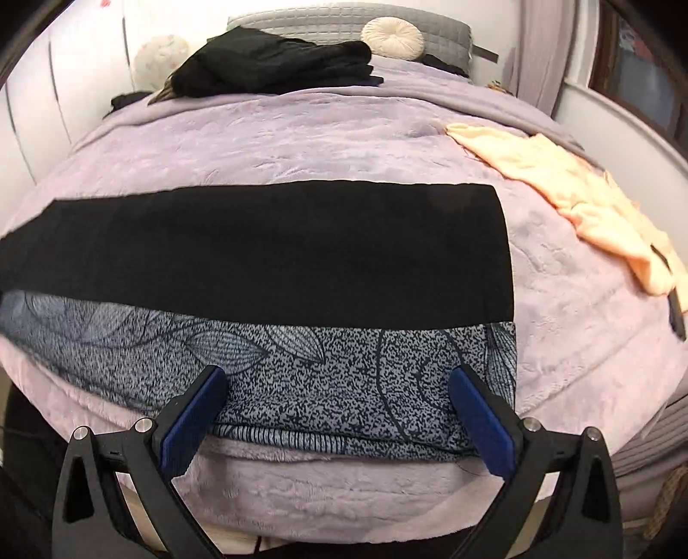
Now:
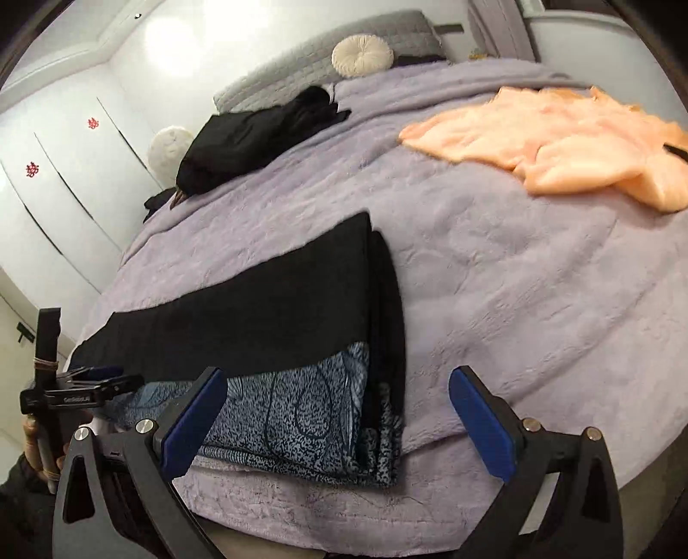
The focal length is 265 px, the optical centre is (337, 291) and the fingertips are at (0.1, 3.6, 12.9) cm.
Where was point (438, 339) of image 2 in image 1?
[526, 324]
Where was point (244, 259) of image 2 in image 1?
[274, 170]
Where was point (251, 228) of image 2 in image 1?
[269, 144]
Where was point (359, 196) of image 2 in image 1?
[418, 162]
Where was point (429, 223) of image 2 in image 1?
[514, 221]
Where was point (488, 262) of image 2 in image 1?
[550, 273]
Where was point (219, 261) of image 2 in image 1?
[231, 164]
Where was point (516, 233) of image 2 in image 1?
[570, 261]
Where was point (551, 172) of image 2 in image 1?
[597, 229]
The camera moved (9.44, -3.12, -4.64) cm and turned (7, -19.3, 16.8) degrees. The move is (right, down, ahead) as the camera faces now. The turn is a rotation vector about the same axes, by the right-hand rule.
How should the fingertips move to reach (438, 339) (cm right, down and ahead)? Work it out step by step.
In image 1: (526, 324)
Lens distortion: too large to triangulate
Depth ≈ 12.5 cm
Right of the camera ≈ 5.1 cm
Down from the camera ≈ 2.4 cm
From the fingertips = (right, down, depth) - fingertips = (5.1, 2.4, 12.5) - (0.1, 3.6, 12.9) = (5.0, -1.2, -0.4) cm
Is that point where the fingertips would close? maybe
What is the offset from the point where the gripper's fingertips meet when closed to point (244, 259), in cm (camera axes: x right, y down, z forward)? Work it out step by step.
In image 1: (274, 170)
Lens distortion: small
Without the rotation = (274, 170) rotated by (-7, 19.3, -16.8) degrees = (339, 220)
Shift in x = 339 - 244 = 95 px
Pixels from centre = 339 - 337 = 2 px
Depth = (focal length · move right - pixels from centre · move ahead) / shift = (265 · 9.44 - 2 · (-4.64)) / 95 = (2501.6 - (-9.28)) / 95 = 2510.88 / 95 = 26.4 cm
Right of the camera ≈ -9.8 cm
Down from the camera ≈ -3.4 cm
From the fingertips = (right, down, depth) - fingertips = (-9.8, -3.4, 26.4) - (0.1, 3.6, 12.9) = (-9.9, -7.0, 13.5) cm
Is that point where the fingertips would close? no
